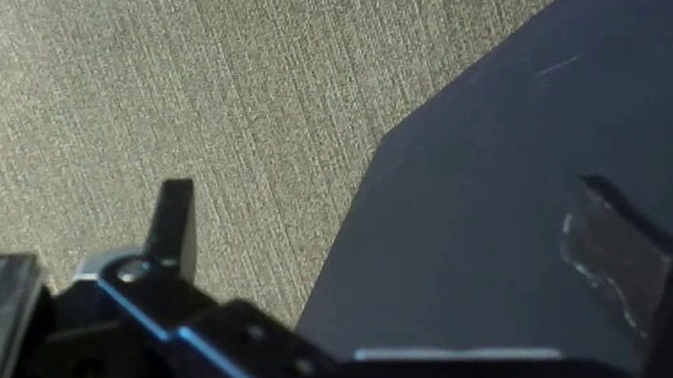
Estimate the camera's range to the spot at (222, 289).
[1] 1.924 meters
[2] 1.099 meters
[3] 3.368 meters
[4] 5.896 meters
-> [2] 1.099 meters
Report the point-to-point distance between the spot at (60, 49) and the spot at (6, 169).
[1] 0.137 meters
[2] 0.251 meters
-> [2] 0.251 meters
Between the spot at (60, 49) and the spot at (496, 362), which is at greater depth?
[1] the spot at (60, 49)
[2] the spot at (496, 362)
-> [1] the spot at (60, 49)
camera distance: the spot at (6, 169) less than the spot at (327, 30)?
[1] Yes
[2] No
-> [2] No
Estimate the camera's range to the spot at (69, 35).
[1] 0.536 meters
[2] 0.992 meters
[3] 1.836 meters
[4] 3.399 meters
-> [2] 0.992 meters
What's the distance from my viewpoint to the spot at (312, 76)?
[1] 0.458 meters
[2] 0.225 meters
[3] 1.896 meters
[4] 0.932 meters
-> [4] 0.932 meters
